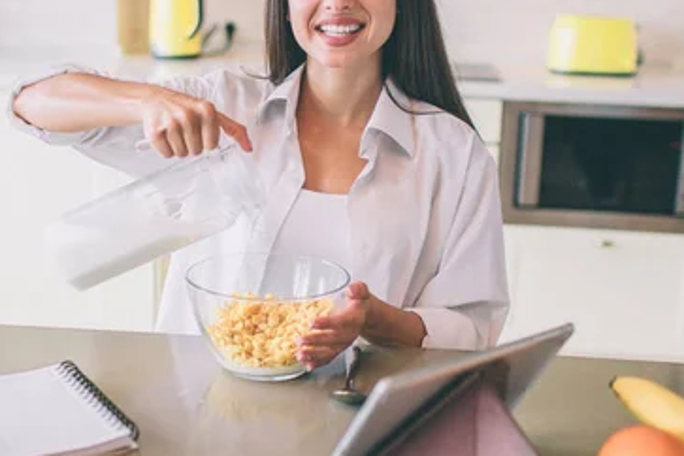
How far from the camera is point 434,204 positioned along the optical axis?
164cm

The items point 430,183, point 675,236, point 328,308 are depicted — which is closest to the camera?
point 328,308

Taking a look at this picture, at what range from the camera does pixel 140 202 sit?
3.94 feet

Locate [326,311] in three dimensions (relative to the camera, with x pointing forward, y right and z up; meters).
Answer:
(1.20, -0.02, -0.10)

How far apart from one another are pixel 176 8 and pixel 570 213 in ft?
4.51

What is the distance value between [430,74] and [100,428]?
900 millimetres

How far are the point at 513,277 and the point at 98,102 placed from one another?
1.94 metres

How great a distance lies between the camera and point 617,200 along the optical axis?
3.10 m

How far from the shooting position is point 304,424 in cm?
110

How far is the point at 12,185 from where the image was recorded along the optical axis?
311 cm

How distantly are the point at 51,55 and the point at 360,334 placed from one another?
8.35 ft

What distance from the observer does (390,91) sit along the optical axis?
66.8 inches

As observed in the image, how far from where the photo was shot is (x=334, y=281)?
1.36 m

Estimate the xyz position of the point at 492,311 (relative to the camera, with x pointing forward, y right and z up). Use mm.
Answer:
(1549, 220, -123)

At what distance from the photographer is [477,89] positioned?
2.99 meters

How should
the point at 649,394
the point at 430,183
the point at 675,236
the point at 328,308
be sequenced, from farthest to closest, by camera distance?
the point at 675,236, the point at 430,183, the point at 328,308, the point at 649,394

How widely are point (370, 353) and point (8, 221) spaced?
2118 millimetres

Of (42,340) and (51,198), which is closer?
(42,340)

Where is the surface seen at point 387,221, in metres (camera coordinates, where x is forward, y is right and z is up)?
(1.60, 0.07, 0.01)

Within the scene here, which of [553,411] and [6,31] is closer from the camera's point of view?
[553,411]

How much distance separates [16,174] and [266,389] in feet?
7.02

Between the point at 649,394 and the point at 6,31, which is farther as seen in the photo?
the point at 6,31

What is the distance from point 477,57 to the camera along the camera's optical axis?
3.58 meters
